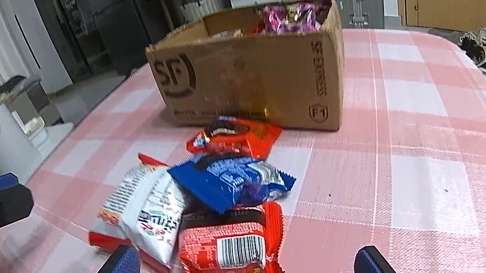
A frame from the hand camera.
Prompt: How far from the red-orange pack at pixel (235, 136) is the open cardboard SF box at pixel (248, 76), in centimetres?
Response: 6.4

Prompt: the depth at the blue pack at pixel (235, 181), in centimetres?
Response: 20.6

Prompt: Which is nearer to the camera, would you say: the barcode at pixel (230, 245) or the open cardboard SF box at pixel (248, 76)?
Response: barcode

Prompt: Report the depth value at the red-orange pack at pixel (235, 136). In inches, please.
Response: 10.8

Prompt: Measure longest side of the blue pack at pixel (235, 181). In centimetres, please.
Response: 10.1

